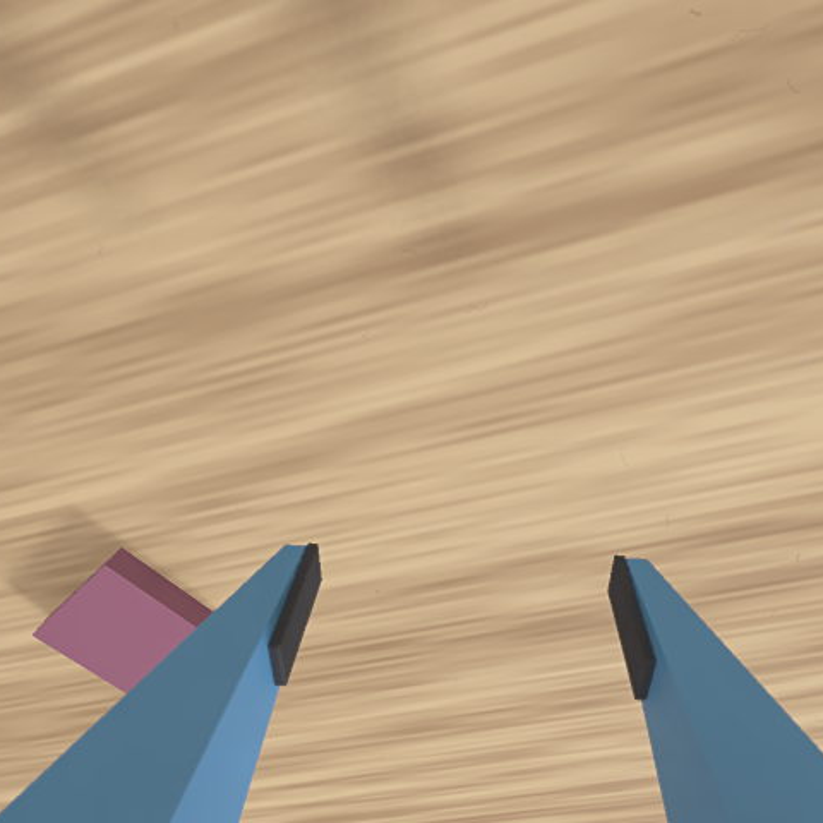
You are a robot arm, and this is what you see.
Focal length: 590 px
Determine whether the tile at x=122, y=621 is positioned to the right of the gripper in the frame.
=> Nope
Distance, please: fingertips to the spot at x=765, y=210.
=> 10.6cm
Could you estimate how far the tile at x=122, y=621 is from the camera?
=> 19.3cm
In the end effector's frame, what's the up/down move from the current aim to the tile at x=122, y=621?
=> Down 5.6cm
